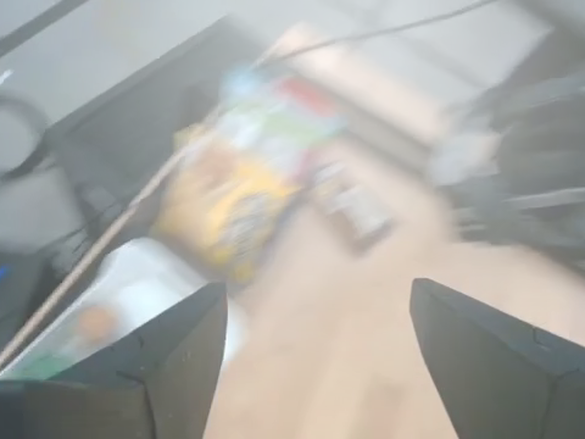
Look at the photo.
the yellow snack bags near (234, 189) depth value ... 38.1 centimetres.
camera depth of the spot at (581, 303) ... 56.5 centimetres.
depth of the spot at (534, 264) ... 57.3 centimetres.
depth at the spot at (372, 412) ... 41.7 centimetres.
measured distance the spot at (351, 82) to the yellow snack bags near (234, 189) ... 34.5 centimetres.
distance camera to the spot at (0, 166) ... 128.2 centimetres.
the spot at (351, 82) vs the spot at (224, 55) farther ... The spot at (224, 55).
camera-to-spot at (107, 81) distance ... 155.4 centimetres.
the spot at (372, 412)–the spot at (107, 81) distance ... 159.6 centimetres.
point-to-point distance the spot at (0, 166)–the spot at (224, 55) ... 89.4 centimetres.
